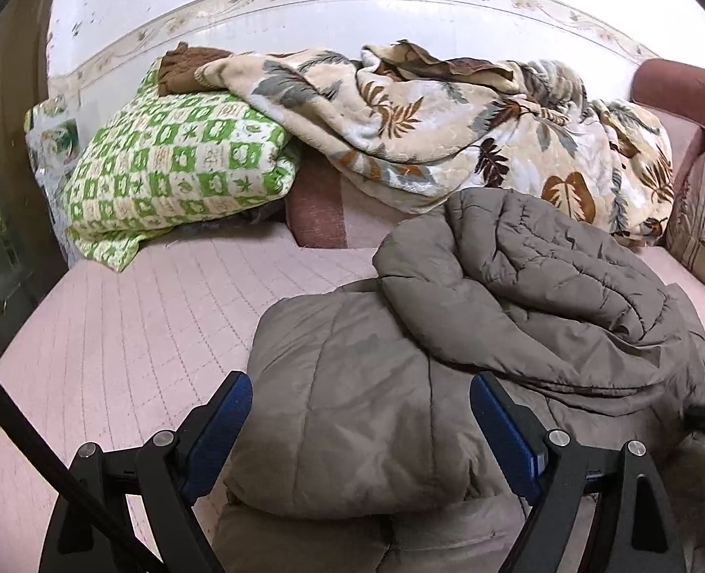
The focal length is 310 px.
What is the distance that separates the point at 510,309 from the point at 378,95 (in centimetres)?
39.1

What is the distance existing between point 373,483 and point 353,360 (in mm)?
81

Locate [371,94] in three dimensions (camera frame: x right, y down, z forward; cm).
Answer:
(2.7, -30.3, 41.0)

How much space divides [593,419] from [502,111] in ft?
1.56

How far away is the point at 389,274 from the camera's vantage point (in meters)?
0.23

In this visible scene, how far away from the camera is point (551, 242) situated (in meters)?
0.22

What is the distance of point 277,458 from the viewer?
5.79 inches

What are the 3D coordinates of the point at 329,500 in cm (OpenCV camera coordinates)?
(-1.3, 11.0, 12.8)

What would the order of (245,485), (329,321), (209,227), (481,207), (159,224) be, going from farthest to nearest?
(209,227), (159,224), (481,207), (329,321), (245,485)

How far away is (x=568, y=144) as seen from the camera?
1.320 ft

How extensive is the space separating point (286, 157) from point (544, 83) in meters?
0.56

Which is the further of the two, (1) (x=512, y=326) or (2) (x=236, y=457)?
(1) (x=512, y=326)

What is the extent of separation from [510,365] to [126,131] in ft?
2.09

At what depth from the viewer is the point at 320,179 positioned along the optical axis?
459mm

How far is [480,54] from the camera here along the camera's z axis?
54.1 centimetres

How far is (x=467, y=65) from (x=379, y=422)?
0.61m

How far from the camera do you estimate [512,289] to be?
0.633 feet

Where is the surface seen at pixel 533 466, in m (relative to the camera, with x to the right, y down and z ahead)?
(0.047, 0.047, 0.059)

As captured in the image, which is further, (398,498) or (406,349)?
(406,349)

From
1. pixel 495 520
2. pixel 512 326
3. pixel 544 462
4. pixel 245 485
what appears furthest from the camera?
pixel 512 326

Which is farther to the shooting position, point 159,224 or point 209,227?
point 209,227

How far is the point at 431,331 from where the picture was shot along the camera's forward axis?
0.18 m

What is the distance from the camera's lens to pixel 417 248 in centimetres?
24.6
